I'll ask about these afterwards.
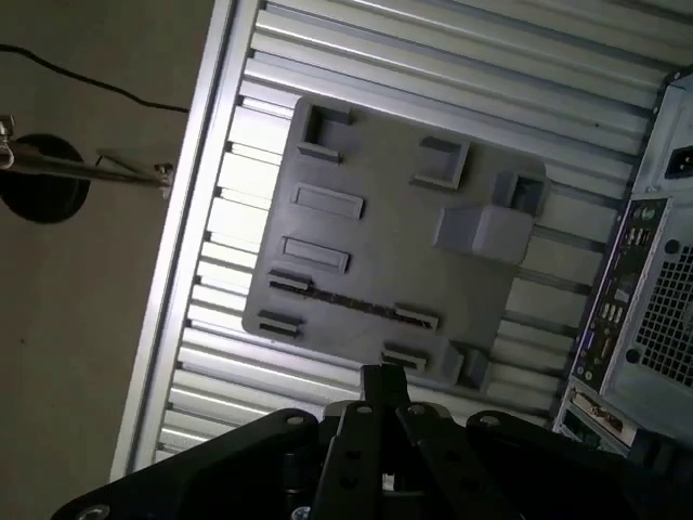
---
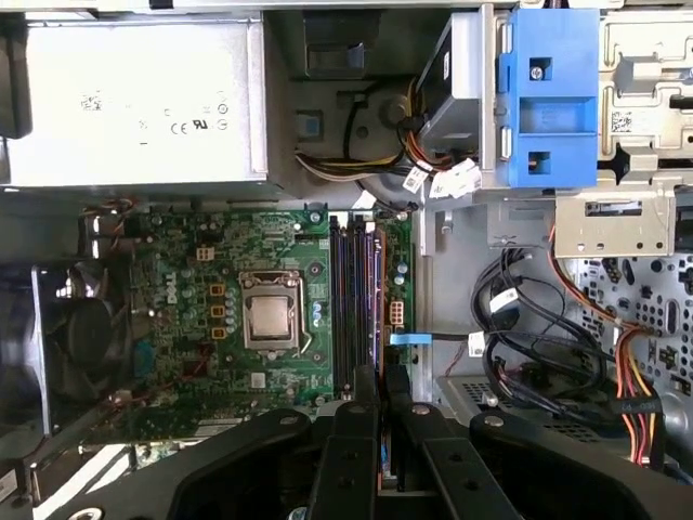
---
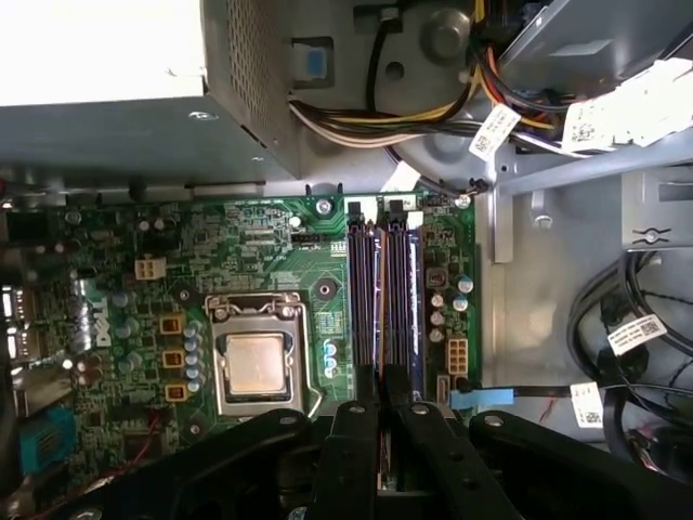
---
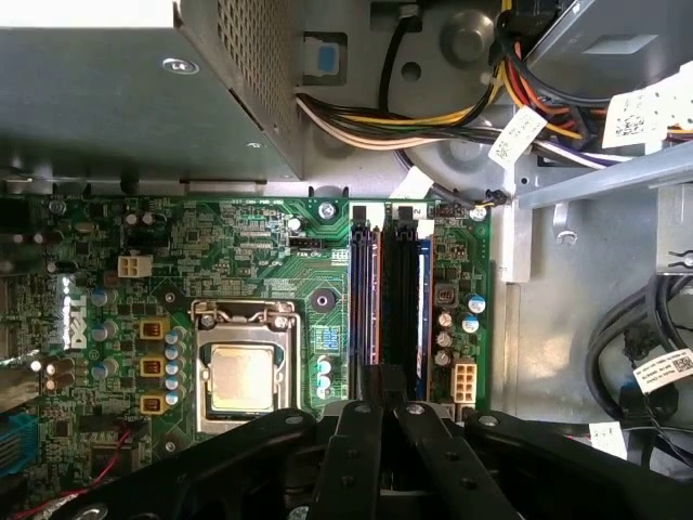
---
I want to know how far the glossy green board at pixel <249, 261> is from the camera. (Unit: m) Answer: 0.208 m
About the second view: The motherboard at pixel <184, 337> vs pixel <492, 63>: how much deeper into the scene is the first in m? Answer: 0.163 m
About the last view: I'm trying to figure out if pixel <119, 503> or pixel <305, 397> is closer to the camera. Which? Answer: pixel <119, 503>
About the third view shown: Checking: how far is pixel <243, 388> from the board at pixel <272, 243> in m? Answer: 0.079 m
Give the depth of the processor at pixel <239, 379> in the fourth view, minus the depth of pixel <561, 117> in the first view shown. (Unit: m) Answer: -0.152 m
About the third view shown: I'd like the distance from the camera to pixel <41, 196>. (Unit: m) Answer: 0.224 m
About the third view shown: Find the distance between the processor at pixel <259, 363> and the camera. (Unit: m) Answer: 0.226 m
